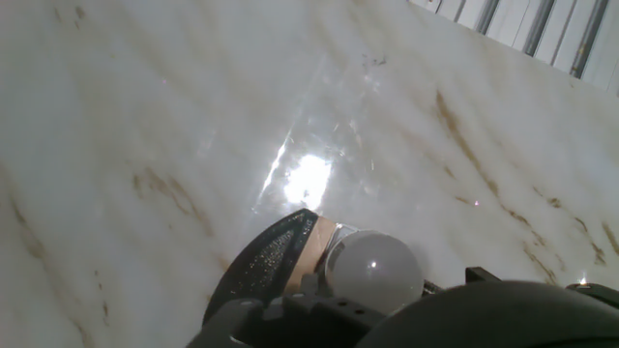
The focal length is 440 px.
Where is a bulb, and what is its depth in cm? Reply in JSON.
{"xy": [372, 270], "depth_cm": 22.9}
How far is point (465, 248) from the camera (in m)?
0.35
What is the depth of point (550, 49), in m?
0.37
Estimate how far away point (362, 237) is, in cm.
23.8
